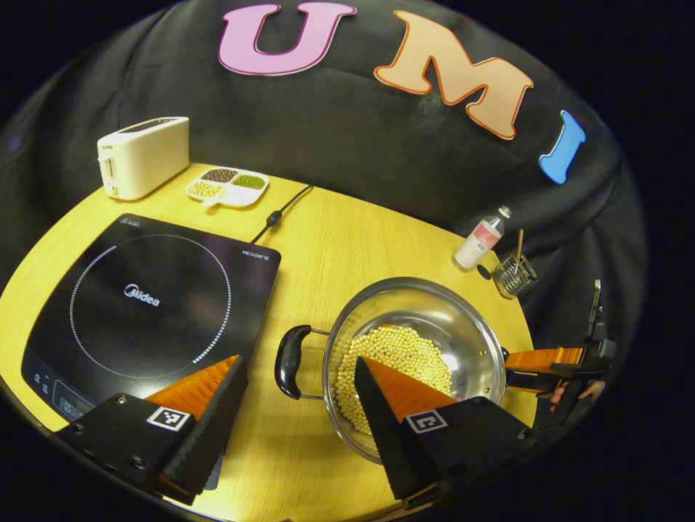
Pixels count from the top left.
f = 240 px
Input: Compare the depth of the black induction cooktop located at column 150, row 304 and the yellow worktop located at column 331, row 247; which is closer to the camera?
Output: the black induction cooktop
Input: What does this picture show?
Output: A robot gripper's view of a wooden table with a black induction cooktop and a metal pot holding small pale yellow, bead-like pieces.
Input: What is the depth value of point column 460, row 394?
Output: 9.5 in
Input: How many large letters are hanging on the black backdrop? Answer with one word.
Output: Three
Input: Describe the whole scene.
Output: Two orange and black gripper jaws reach over a light wooden table holding an induction cooktop on the left and a metal pot of small pale yellow, bead-like pieces on the right. Towards the back are a white toaster, a small white divided dish, a clear bottle with a pink and white label and a small wire holder. Large colourful letters hang on a black cloth backdrop behind the table, and another gripper is partly visible at the right.
